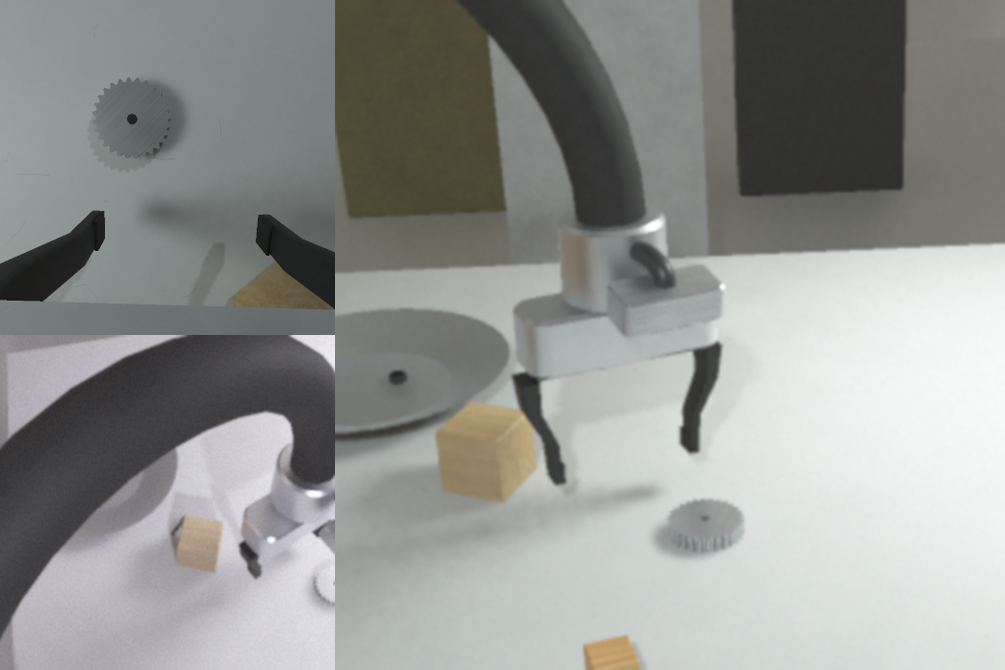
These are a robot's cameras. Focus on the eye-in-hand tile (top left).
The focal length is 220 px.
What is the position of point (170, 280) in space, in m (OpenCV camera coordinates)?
(0.002, 0.084, 0.168)

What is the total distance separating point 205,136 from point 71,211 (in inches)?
4.28

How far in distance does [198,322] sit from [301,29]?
0.576ft

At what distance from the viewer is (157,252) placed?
0.164m

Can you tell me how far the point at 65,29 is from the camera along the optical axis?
13.8 cm

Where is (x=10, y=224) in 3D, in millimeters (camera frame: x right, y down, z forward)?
(-113, 40, 157)

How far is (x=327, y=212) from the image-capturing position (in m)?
0.164

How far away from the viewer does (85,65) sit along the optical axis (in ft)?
0.464

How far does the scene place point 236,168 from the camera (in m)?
0.156

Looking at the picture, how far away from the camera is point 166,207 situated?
0.159 metres

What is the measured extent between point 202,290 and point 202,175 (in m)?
0.088

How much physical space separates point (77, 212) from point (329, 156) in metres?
0.182

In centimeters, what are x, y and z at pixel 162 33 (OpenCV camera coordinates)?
(-0.3, -8.6, 14.0)

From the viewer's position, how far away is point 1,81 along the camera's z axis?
0.141 metres

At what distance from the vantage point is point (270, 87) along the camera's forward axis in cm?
14.8

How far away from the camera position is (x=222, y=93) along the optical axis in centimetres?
14.7
